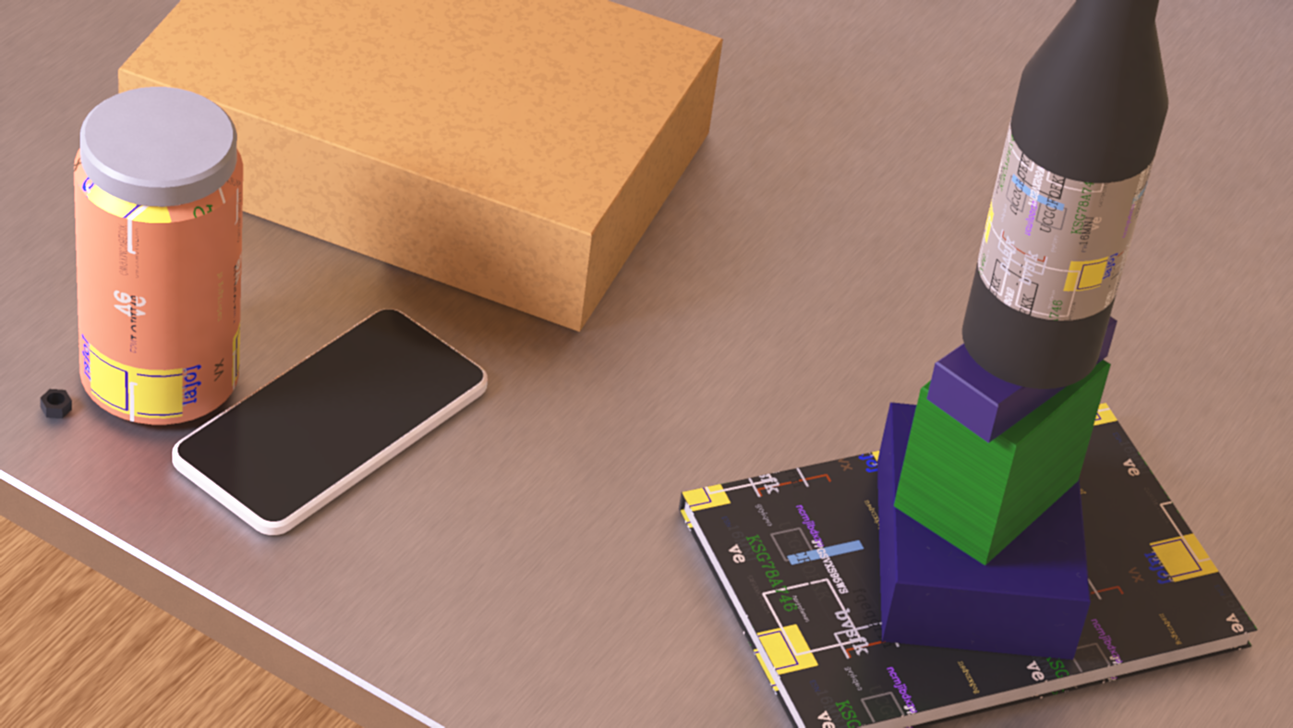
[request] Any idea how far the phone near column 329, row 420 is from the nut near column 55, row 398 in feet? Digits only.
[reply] 0.4
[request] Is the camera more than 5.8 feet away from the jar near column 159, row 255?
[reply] No
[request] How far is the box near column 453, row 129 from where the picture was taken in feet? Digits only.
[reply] 5.1
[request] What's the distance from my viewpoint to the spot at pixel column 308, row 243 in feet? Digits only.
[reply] 5.2
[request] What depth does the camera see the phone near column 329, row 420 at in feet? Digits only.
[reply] 4.9
